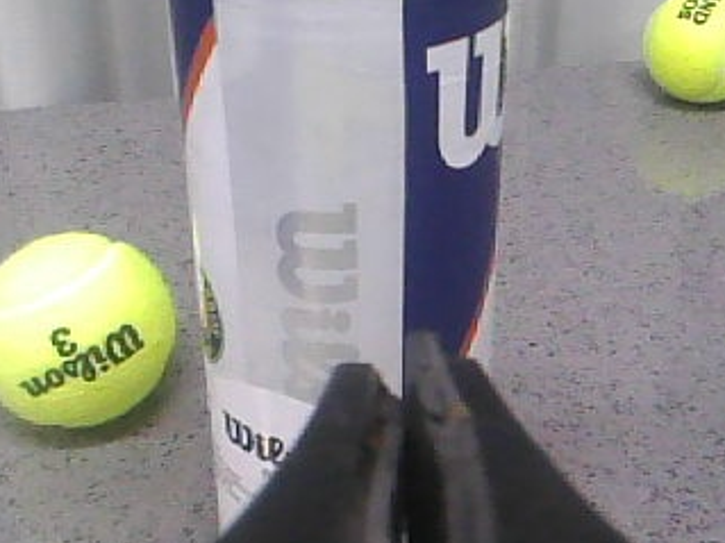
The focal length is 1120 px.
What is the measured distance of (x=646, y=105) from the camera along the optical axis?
0.63 m

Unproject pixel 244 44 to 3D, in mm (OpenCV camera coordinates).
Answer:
(-23, -44, 213)

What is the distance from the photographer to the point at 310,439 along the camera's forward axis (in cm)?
9.7

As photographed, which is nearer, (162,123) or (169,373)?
(169,373)

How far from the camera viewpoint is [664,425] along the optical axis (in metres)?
0.40

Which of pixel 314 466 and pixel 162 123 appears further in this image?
pixel 162 123

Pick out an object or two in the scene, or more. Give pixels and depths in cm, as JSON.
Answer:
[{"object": "tennis can", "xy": [335, 164], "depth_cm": 22.3}]

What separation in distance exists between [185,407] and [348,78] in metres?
0.23

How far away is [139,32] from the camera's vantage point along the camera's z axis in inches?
25.40

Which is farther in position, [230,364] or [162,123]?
[162,123]

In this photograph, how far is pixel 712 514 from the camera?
1.207ft

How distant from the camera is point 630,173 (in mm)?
559

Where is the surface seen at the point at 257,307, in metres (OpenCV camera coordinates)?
(-0.023, 0.008, 0.248)

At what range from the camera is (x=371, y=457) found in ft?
0.30

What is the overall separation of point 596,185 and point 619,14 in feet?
0.62

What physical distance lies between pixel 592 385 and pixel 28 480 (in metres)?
0.20

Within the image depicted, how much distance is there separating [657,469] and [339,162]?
0.21 m

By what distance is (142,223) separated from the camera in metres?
0.52
